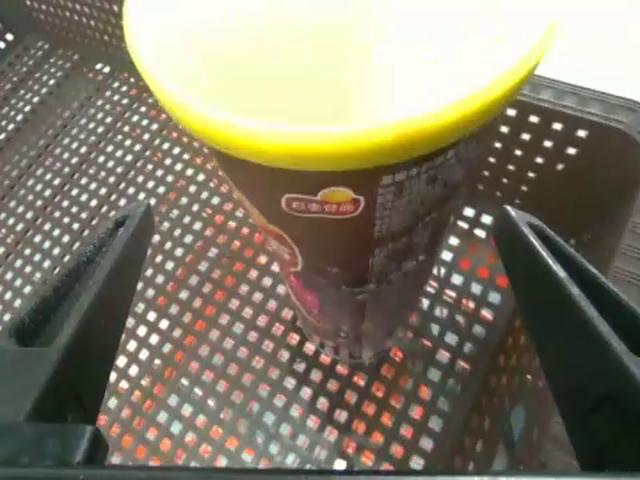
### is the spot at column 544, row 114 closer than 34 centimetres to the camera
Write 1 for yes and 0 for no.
1

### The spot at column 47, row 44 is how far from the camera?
The estimated depth of the spot at column 47, row 44 from the camera is 36.9 centimetres.

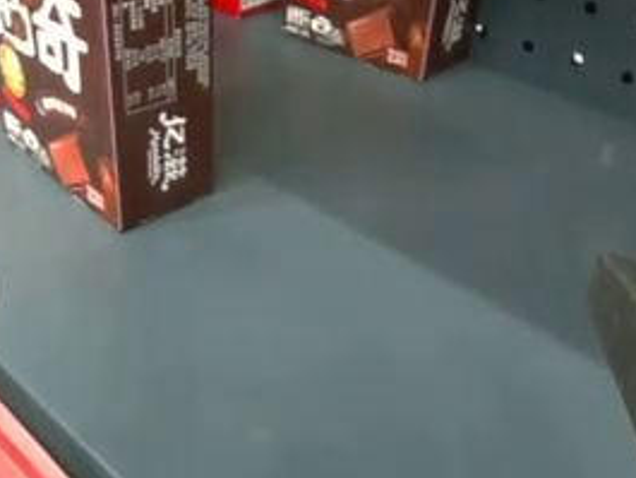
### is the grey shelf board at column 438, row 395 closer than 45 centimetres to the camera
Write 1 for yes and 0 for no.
1

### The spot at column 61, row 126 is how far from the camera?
The estimated depth of the spot at column 61, row 126 from the camera is 27.3 centimetres.

